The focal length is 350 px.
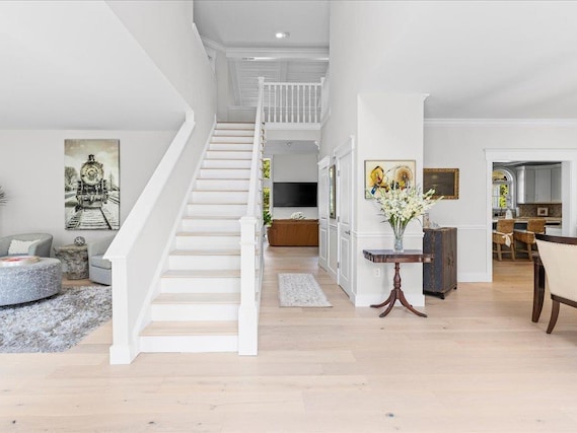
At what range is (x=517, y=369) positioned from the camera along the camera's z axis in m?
2.67

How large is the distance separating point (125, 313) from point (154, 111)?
3.22 m

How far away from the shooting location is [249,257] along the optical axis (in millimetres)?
2905

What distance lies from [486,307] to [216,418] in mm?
3547

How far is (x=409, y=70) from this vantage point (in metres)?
3.38

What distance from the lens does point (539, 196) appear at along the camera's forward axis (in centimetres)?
1000

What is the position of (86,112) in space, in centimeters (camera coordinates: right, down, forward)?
(-293, -152, 491)

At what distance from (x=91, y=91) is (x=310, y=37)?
4.75 m

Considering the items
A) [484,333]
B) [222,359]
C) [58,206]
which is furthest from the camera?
[58,206]

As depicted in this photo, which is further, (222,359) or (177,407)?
(222,359)

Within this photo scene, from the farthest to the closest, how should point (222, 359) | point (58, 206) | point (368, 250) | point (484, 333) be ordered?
1. point (58, 206)
2. point (368, 250)
3. point (484, 333)
4. point (222, 359)

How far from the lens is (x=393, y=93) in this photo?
4088mm

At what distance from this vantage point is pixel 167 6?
3522 millimetres

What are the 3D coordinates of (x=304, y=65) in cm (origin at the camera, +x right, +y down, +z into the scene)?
(39, -375, 860)

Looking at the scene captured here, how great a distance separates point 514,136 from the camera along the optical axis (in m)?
5.66

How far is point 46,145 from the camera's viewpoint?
20.2 ft

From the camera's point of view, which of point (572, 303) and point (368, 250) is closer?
point (572, 303)

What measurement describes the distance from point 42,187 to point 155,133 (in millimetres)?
2288

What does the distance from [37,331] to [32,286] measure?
0.93 meters

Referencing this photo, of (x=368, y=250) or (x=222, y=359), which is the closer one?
(x=222, y=359)

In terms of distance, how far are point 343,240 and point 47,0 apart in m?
4.10

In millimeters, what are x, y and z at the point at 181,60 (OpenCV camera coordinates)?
(-1288, -1867, 4088)

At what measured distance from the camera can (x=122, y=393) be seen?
2.25 meters
